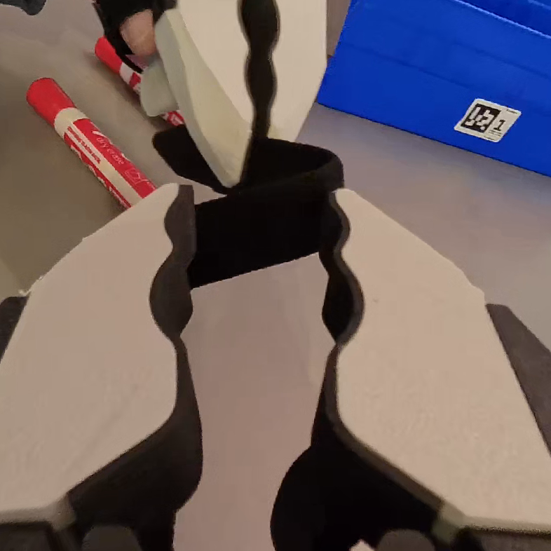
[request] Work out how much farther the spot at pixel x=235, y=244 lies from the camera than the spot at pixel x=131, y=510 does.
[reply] ~7.2 centimeters
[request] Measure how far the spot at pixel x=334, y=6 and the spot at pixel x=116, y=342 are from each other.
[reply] ~17.0 centimeters
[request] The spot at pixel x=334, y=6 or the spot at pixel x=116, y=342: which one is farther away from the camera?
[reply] the spot at pixel x=334, y=6
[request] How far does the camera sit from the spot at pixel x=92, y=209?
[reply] ~26.0 centimeters
